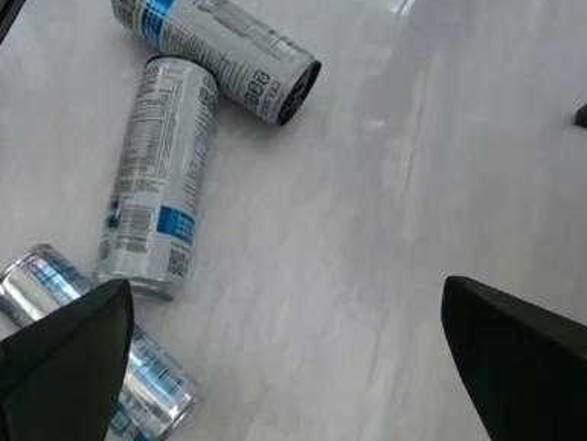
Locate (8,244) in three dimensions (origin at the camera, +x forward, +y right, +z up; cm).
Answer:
(32.4, -20.0, -1.7)

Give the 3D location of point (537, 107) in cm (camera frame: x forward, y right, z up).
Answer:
(42.1, 19.5, 9.1)

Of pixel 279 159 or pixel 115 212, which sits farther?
pixel 279 159

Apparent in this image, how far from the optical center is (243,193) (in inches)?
14.28

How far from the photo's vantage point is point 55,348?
0.068 meters

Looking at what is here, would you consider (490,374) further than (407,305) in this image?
No

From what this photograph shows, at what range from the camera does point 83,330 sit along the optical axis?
0.249 feet

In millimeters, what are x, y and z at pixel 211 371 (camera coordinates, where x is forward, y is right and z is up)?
(320, -55, -99)

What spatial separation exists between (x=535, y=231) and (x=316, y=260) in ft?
0.548

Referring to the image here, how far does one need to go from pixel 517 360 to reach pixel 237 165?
0.985 feet

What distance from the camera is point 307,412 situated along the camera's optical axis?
0.321 meters

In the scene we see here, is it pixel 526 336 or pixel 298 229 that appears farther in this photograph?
pixel 298 229

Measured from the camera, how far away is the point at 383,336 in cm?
34.5

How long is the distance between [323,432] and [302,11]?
329 mm

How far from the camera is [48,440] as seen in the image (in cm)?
6.5

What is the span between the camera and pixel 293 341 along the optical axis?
334mm

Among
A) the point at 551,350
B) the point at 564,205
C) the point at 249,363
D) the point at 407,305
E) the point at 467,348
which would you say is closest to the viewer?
the point at 551,350

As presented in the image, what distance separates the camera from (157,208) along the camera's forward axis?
0.963 ft

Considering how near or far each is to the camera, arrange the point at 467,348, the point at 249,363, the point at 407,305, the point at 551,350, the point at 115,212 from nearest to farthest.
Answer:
the point at 551,350 < the point at 467,348 < the point at 115,212 < the point at 249,363 < the point at 407,305

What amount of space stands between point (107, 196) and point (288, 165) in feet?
0.446

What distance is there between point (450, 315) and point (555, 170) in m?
0.345

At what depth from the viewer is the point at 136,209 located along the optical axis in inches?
11.51

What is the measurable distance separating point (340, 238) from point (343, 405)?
11.3 cm
